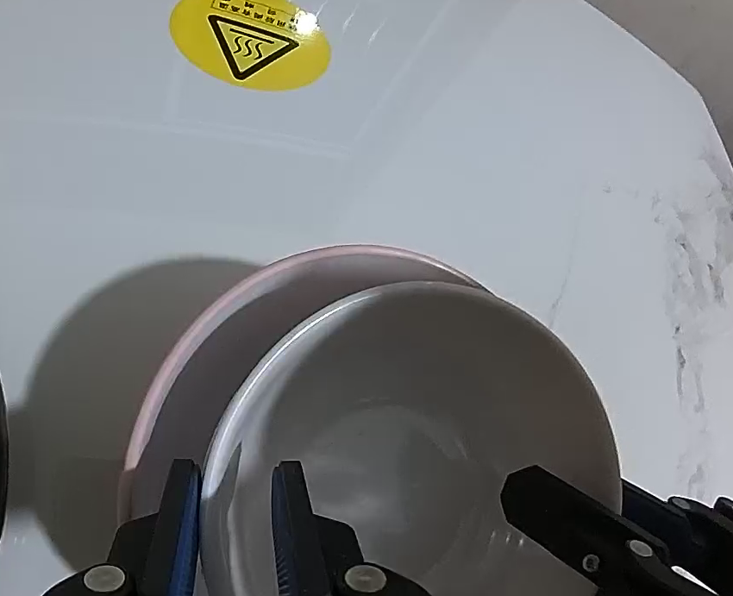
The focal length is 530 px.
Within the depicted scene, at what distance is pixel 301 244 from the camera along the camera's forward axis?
247 mm

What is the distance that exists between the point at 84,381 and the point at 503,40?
1.374ft

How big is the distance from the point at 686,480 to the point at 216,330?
1.238 ft

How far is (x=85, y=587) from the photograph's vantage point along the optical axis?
64 millimetres

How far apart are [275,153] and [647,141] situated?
42.3 centimetres

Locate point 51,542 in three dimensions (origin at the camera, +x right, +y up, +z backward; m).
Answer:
(-0.112, -0.091, -0.154)

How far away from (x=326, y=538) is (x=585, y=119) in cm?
44.7

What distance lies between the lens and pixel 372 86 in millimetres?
312

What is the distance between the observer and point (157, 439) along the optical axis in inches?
5.06

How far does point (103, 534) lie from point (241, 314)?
10.8 centimetres

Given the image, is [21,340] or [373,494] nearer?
[373,494]

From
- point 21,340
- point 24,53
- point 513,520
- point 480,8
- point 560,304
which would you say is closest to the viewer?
point 513,520

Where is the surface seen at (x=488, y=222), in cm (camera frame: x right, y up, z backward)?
(7.5, 4.6, -31.3)

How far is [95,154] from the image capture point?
21.6 centimetres

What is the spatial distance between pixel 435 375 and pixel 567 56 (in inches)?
17.84

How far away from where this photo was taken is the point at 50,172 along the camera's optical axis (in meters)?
0.203

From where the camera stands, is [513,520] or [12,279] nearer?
[513,520]

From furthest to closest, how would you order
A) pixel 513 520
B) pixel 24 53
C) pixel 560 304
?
pixel 560 304 > pixel 24 53 > pixel 513 520

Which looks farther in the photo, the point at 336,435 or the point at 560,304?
the point at 560,304

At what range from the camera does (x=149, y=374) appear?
0.195 metres

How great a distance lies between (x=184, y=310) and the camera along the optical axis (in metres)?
0.210

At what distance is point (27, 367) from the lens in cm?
17.2

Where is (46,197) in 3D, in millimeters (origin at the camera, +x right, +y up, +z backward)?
(-137, 47, -198)
